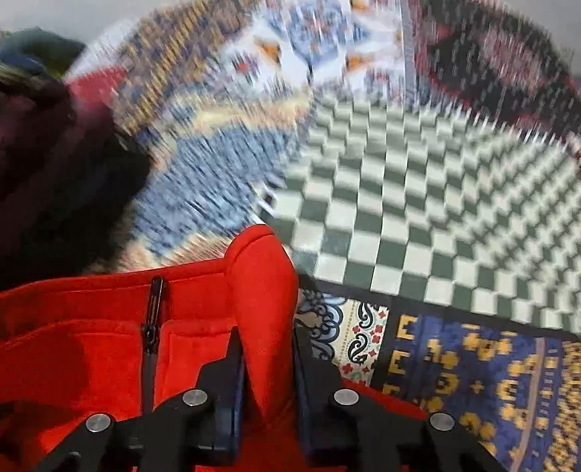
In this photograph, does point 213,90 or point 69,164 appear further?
point 213,90

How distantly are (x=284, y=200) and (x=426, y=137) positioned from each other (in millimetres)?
136

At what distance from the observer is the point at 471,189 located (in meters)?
0.197

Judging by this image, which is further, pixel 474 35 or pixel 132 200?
pixel 474 35

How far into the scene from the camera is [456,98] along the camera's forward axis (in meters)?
0.256

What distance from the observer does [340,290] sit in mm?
161

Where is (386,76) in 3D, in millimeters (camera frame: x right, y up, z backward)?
(98, 161, -276)

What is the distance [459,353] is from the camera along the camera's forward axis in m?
0.143

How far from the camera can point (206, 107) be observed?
27.9cm

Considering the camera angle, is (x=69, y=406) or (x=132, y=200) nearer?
(x=69, y=406)

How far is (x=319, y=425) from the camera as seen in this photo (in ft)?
0.226

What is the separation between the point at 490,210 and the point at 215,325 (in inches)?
7.67

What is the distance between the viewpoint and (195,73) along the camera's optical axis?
1.010 feet

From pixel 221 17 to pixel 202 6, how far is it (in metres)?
0.069

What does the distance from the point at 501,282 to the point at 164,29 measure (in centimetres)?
49.5

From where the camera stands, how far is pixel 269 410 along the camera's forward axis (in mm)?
86

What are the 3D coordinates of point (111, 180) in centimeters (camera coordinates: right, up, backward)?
(-14.6, 4.9, -22.4)

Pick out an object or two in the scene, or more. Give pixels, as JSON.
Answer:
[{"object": "patterned bedspread", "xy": [527, 382]}]
